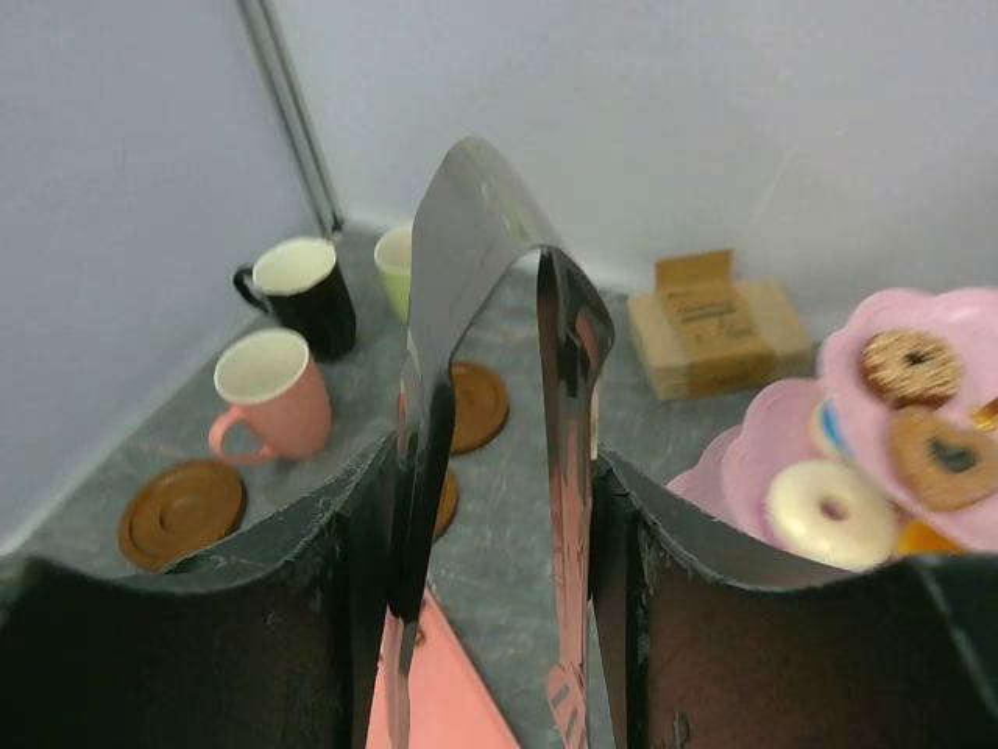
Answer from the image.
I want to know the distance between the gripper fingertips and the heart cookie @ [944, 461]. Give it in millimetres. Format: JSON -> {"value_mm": 236}
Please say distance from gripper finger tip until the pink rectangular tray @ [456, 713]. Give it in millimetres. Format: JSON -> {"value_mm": 341}
